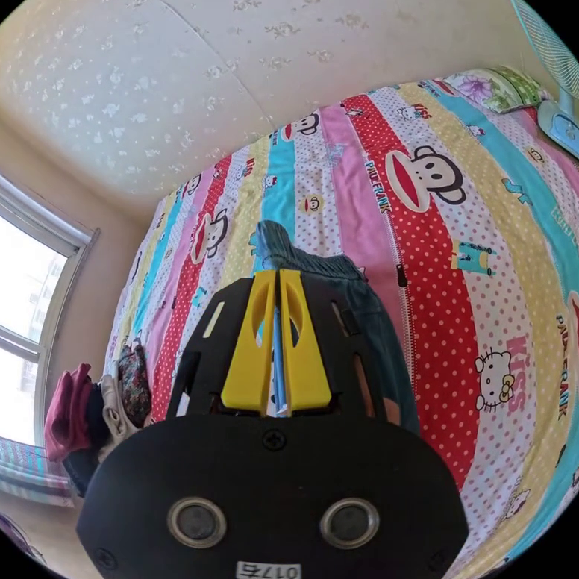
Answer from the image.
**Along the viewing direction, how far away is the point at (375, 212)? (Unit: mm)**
Maybe 381 millimeters.

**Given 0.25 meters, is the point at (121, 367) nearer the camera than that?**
no

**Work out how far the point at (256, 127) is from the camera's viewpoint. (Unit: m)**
Roughly 0.679 meters.

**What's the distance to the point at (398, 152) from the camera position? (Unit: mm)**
390 millimeters, roughly.

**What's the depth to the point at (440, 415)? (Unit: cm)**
Looks like 21.1 centimeters.

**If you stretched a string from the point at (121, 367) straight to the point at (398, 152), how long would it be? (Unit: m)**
That's roughly 1.015 meters.

